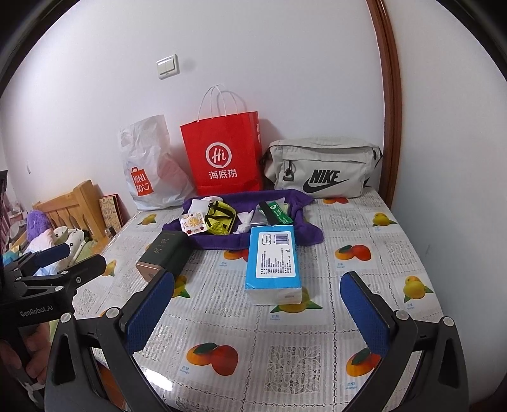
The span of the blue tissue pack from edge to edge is 8.6 cm.
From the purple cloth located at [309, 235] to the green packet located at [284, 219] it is 6.9 cm.
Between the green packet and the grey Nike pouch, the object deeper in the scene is the grey Nike pouch.
